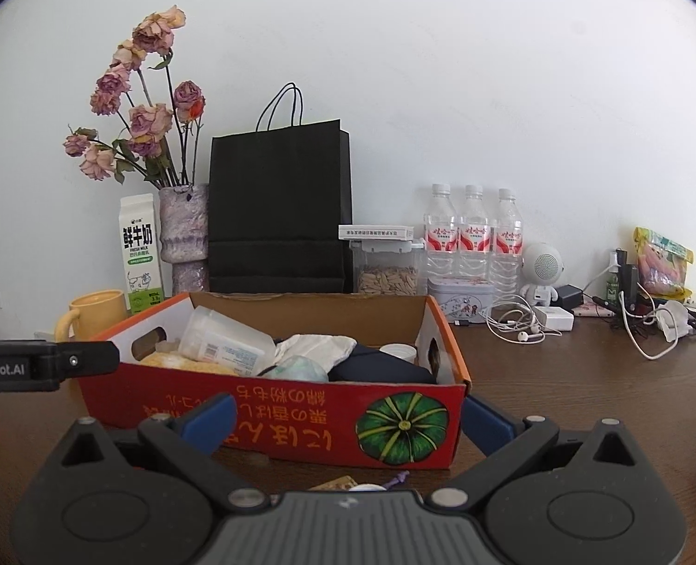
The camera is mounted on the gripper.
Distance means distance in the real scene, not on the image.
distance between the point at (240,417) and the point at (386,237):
0.33m
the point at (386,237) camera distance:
0.48m
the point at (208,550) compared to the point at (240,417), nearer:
The point at (208,550)
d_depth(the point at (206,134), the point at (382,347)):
0.28m
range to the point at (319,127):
0.53m
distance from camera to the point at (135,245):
0.56m
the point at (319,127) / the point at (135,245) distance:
0.40m
